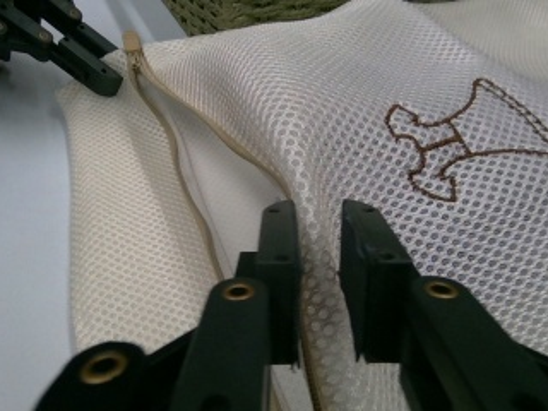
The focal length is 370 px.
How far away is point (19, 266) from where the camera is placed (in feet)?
0.665

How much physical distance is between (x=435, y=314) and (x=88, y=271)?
7.18 inches

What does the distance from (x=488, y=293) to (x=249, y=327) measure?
12.3 cm

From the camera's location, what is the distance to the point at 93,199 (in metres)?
0.224

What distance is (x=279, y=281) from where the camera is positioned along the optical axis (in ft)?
0.258

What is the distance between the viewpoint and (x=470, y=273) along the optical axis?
0.147 m

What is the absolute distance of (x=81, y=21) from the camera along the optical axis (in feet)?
0.861

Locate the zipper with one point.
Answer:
(173, 146)

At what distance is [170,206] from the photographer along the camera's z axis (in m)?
0.215

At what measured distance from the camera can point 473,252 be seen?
152mm

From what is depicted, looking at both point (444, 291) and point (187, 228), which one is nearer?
point (444, 291)

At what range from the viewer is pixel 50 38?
24.0 centimetres

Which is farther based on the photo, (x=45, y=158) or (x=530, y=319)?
(x=45, y=158)

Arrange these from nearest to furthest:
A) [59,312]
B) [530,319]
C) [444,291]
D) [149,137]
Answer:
[444,291], [530,319], [59,312], [149,137]

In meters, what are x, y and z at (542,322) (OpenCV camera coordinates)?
(0.101, 0.044, 0.135)

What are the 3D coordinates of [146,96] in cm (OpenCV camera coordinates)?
(-8.6, -7.3, 25.2)

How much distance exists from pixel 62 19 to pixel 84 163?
0.104m

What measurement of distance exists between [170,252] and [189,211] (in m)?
0.027
